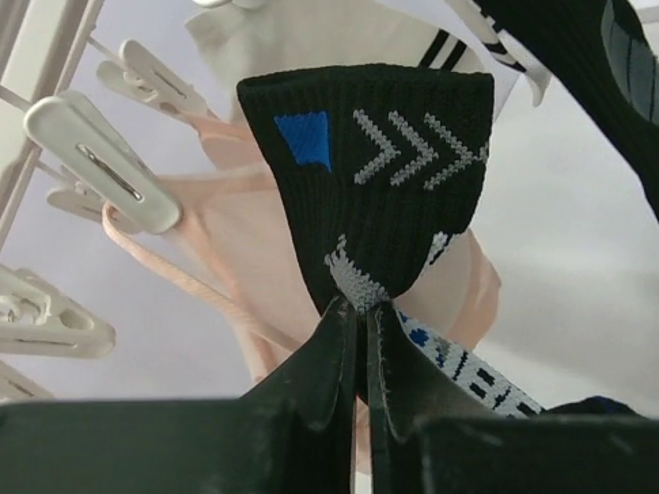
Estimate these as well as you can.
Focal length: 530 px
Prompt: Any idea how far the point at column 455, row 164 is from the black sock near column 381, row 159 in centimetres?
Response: From the point at column 455, row 164 to the black sock near column 381, row 159 it is 1.7 centimeters.

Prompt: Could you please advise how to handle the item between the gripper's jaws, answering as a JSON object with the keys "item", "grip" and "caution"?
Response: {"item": "black knitted sock with grey chevrons", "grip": "pinch the fabric gently but firmly between the jaws", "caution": "move slowly so the knit does not stretch or snag on the nearby clips"}

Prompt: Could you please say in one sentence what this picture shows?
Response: A dark gripper is at a black ribbed sock with a blue patch and grey chevrons, with other laundry hanging from white plastic clips behind it.

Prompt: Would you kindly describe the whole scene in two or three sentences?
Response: Laundry hangs from white plastic clips on a pale rack, seen against a plain light background. A black sock with a blue patch and grey chevrons is in front, with a peach-coloured garment and a white fabric item with black stripes behind it, and more black fabric at the upper right. The dark jaws of a gripper reach in from the bottom of the view.

